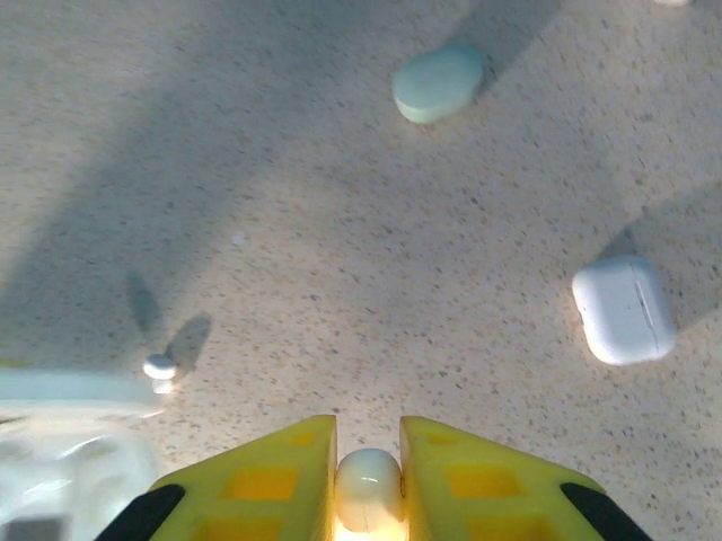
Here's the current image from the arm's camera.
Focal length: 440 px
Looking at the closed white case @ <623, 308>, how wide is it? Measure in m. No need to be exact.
approximately 0.04 m
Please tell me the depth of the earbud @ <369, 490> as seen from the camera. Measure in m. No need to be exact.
approximately 0.08 m
